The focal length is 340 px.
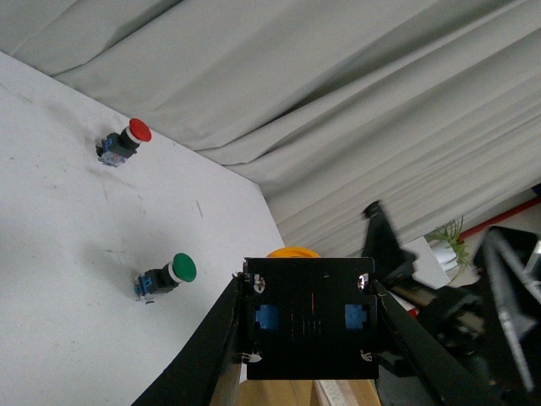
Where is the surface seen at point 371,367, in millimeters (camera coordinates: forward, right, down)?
(83, 25, 40)

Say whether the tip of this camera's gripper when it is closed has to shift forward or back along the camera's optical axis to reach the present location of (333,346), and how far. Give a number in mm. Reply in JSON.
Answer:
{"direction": "back", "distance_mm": 18}

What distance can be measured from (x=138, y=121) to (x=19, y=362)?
31.8cm

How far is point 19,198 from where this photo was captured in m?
0.345

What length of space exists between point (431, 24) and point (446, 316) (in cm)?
59.4

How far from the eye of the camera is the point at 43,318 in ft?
1.008

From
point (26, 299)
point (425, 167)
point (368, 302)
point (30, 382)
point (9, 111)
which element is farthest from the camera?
point (425, 167)

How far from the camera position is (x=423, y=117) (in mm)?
876

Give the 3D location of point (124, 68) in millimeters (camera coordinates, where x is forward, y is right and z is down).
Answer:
(484, -211, -202)

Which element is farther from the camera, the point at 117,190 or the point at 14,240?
the point at 117,190

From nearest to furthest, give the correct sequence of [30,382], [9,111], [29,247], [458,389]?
[458,389]
[30,382]
[29,247]
[9,111]

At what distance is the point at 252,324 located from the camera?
8.5 centimetres

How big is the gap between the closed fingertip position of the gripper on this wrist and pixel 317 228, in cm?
128.9

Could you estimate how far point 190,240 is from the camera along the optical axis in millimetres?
582

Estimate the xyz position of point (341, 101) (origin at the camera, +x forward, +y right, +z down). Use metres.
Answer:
(0.705, 0.147, -0.222)

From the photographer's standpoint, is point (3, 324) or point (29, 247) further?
point (29, 247)

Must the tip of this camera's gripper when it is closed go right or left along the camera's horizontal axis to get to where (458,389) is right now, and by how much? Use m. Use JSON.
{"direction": "right", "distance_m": 0.026}

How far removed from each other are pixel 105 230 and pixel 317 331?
1.330 feet

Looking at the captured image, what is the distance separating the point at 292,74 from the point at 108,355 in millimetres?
523

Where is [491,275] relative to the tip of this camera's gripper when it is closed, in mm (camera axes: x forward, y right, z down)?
(65, 102, 12)

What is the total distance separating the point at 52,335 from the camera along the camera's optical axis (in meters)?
0.307

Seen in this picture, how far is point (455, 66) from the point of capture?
27.22 inches

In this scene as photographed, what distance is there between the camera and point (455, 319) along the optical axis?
0.223m

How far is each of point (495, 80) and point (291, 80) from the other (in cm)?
53.2

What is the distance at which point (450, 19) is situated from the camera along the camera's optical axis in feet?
2.011

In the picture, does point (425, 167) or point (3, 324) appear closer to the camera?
point (3, 324)

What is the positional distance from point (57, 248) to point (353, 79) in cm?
60.0
